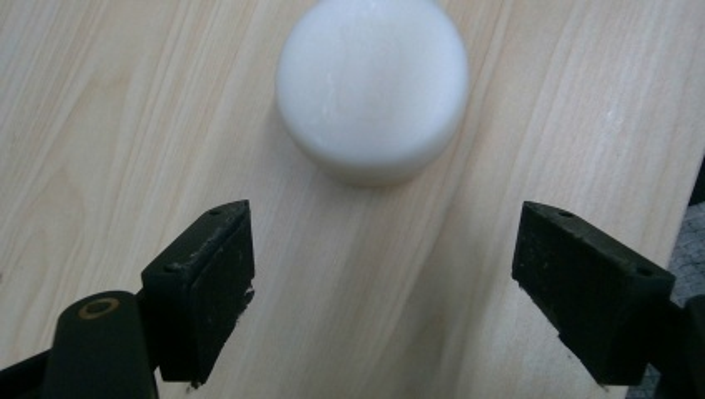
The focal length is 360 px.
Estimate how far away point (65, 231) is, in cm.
16.8
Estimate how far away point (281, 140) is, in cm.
15.5
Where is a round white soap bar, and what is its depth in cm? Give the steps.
Location: (373, 73)
Opposite edges: (276, 92), (466, 92)
Size in pixels = 466 - 276 = 190 px
Real size ≈ 6.3 cm
Distance from the camera = focal length · real size / size in pixels = 360 · 6.3 / 190 = 11.9 cm
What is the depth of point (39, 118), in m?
0.176
